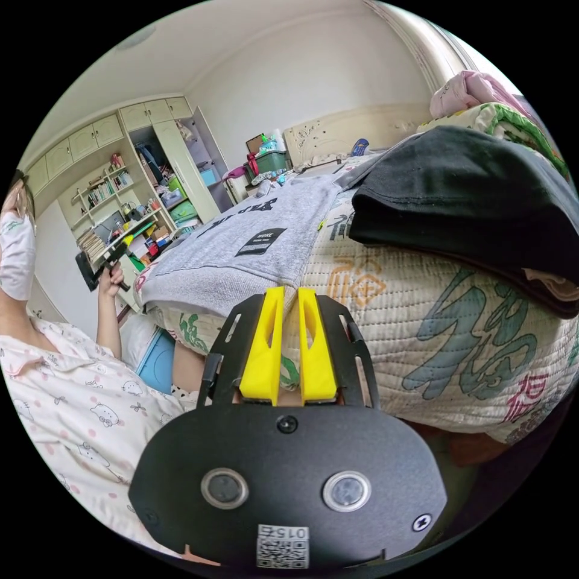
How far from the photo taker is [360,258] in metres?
0.234

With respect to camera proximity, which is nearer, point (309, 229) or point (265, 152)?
point (309, 229)

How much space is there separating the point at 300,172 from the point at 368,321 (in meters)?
2.604

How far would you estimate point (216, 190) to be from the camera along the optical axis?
3352 mm

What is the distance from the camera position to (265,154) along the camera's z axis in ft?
7.572

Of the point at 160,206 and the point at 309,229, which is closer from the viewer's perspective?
the point at 309,229

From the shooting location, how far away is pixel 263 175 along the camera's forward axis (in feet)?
8.180

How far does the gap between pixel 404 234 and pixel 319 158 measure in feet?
9.318

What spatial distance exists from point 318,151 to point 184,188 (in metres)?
2.594

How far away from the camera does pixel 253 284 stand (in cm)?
25.0

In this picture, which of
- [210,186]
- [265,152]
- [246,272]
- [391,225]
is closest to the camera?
[391,225]

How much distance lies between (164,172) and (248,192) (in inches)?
74.26

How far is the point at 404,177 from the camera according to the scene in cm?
17.2

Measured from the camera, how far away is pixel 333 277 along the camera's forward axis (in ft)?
0.765

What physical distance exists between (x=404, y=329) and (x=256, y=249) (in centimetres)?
28.0

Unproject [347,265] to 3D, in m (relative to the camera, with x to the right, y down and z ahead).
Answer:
(0.083, -0.041, 0.236)

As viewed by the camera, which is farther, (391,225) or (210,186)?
(210,186)

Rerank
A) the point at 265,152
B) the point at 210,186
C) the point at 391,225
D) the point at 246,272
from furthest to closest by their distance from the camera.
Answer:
the point at 210,186, the point at 265,152, the point at 246,272, the point at 391,225

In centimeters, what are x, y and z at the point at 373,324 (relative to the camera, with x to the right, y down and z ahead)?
(9.7, 3.5, 18.3)

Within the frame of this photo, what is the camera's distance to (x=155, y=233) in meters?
2.467

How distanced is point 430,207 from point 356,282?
0.434 ft

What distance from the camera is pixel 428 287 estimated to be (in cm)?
16.1

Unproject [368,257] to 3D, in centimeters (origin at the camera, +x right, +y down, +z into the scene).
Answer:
(11.4, -5.2, 22.8)
